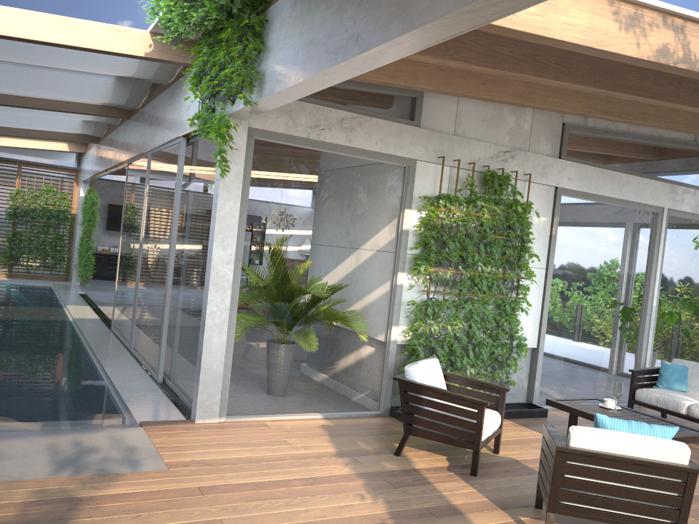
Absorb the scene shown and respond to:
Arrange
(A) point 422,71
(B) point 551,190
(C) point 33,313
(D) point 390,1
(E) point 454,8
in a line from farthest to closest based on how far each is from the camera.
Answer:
1. (C) point 33,313
2. (B) point 551,190
3. (A) point 422,71
4. (D) point 390,1
5. (E) point 454,8

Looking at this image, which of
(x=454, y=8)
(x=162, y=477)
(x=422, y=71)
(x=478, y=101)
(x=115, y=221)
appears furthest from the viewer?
(x=115, y=221)

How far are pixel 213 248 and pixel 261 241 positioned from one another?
475 millimetres

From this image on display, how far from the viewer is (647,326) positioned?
837cm

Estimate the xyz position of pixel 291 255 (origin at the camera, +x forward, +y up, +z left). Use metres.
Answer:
(5.95, 0.06, 0.55)

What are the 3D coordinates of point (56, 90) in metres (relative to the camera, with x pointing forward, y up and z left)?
(8.81, 2.40, 4.09)

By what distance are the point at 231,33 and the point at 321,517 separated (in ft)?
11.6

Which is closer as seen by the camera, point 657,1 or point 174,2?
point 657,1

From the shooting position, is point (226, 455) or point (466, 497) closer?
point (466, 497)

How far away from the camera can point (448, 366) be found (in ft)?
21.8

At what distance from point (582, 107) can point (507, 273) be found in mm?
1957

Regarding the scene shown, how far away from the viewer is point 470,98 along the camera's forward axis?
629 centimetres

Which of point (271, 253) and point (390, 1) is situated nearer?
point (390, 1)

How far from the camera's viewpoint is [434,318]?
6.41 m

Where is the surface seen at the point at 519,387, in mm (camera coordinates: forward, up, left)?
(7494, -1482, -2005)

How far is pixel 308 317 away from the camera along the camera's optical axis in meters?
6.07

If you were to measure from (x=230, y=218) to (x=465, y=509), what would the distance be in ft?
10.00

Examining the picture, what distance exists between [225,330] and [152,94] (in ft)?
15.0

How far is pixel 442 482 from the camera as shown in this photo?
4.75 metres

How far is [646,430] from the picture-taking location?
12.6 ft

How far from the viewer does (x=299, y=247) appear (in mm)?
5980

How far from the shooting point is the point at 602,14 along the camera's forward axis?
4454mm

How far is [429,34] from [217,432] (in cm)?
377
